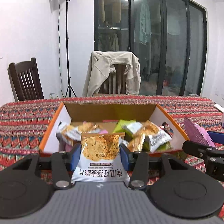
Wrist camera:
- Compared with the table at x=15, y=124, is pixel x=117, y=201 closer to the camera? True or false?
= true
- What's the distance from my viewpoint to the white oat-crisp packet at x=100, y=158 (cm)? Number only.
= 12.9
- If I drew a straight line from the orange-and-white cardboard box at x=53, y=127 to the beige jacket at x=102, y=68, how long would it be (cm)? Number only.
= 104.0
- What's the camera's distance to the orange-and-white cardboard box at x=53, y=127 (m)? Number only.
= 0.282
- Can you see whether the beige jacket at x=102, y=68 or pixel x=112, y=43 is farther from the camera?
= pixel x=112, y=43
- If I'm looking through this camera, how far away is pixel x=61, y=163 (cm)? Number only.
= 7.9
